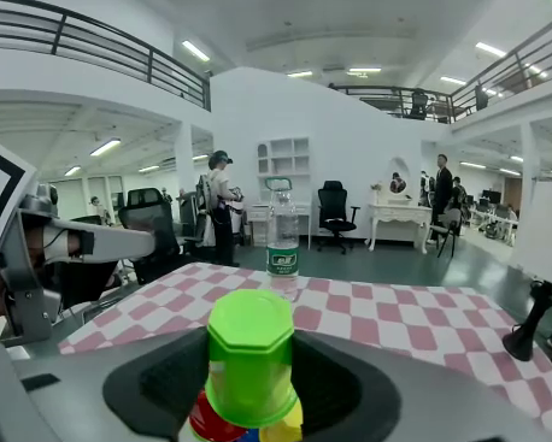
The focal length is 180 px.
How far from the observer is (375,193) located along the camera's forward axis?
2993 mm

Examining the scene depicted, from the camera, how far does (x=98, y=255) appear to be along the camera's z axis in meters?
0.109

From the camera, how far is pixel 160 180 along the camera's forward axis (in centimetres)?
555.8

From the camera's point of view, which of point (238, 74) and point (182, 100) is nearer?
point (182, 100)

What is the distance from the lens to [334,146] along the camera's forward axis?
3096 millimetres

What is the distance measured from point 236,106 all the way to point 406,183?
3.450 metres

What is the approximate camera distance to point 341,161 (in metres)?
3.115

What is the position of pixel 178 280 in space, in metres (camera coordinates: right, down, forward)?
(-0.353, 0.213, 0.584)

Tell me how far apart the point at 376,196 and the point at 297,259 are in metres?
3.086

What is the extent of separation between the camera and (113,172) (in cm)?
441.4

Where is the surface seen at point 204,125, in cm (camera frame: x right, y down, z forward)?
(-138.2, -195.1, 332.6)

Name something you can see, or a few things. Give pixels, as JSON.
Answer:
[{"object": "upturned green cup", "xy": [252, 355]}]

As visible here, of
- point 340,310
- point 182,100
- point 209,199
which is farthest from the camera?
point 182,100

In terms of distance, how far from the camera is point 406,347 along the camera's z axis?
0.960ft

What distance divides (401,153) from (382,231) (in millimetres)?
1418

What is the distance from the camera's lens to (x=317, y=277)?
2.129m

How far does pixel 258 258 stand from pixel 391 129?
3.158 meters
